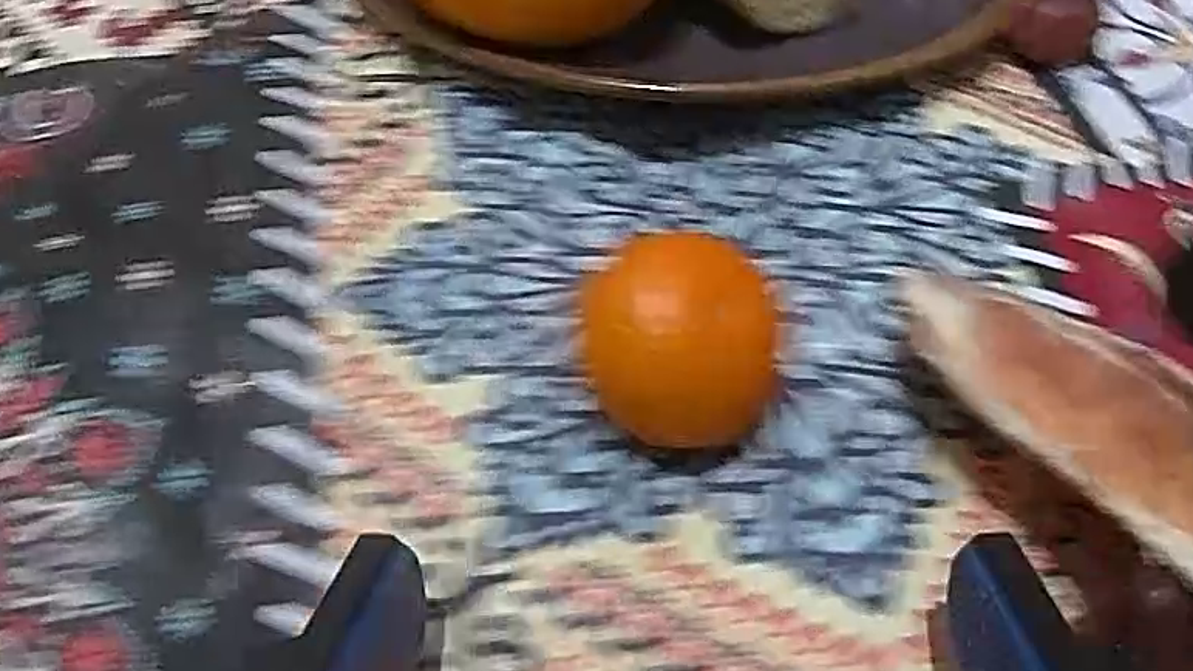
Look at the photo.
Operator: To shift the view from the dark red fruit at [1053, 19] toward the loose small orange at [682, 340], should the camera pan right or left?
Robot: left
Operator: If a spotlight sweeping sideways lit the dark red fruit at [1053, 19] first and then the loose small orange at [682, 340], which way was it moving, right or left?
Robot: left
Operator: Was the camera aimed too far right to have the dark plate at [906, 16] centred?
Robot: no
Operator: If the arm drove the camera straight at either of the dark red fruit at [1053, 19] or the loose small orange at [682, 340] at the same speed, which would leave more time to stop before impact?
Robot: the dark red fruit
